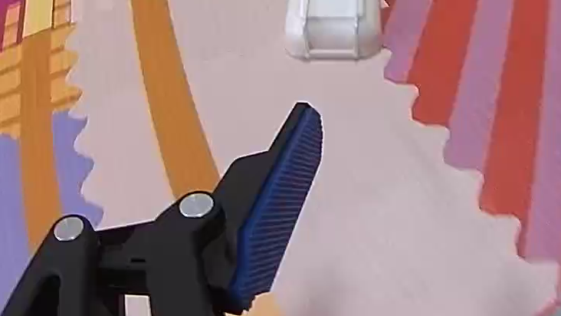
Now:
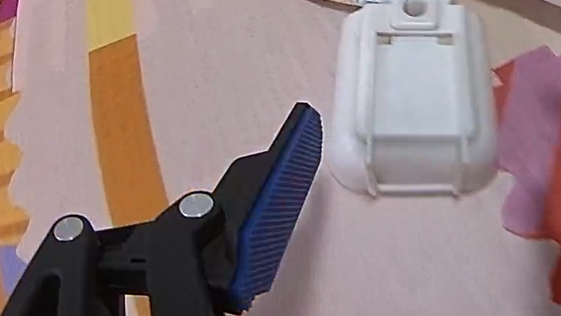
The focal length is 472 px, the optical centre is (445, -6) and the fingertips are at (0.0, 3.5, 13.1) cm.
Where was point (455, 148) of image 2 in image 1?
[352, 25]
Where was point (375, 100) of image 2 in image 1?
[309, 2]
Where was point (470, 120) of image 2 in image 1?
[361, 13]
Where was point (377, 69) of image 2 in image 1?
out of view
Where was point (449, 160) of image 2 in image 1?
[349, 32]
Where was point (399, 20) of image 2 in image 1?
out of view
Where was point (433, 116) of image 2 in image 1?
[340, 9]
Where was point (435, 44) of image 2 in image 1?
out of view
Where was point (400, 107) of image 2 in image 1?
[323, 6]
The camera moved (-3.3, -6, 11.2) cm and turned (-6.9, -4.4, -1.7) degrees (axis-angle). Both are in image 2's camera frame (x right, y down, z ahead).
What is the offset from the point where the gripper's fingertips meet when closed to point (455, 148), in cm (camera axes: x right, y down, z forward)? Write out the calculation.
Match in image 1: (352, 25)
Lens distortion: small
With the camera's turn undone = (352, 25) rotated by (6.9, 4.4, 1.7) degrees = (389, -34)
Disparity in y = -34 - 148 = -182 px
Pixels from centre = -34 - (-6) = -28 px
Depth = (focal length × move down - pixels from centre × move ahead) / disparity = (472 × (-6) - (-28) × 11.2) / (-182) = (-2832 - (-313.6)) / (-182) = -2518.4 / (-182) = 13.8 cm
Right of the camera ≈ 0.3 cm
Down from the camera ≈ 4.7 cm
Offset = (right, down, depth) - fingertips = (0.3, 4.7, 13.8) - (0.0, 3.5, 13.1) = (0.3, 1.2, 0.7) cm
Between the fingers? maybe
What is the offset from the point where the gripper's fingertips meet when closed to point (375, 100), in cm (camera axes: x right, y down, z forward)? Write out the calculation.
Match in image 1: (309, 2)
Lens distortion: small
With the camera's turn undone = (309, 2) rotated by (6.9, 4.4, 1.7) degrees = (348, -58)
Disparity in y = -58 - 100 = -158 px
Pixels from centre = -58 - (-6) = -52 px
Depth = (focal length × move down - pixels from centre × move ahead) / disparity = (472 × (-6) - (-52) × 11.2) / (-158) = (-2832 - (-582.4)) / (-158) = -2249.6 / (-158) = 14.2 cm
Right of the camera = (x - centre x) × depth / focal length = (375 - 445) × 14.2 / 472 = -2.1 cm
Down from the camera = (y - centre y) × depth / focal length = (100 - (-6)) × 14.2 / 472 = 3.2 cm
Offset = (right, down, depth) - fingertips = (-2.1, 3.2, 14.2) - (0.0, 3.5, 13.1) = (-2.1, -0.3, 1.1) cm
Between the fingers? maybe
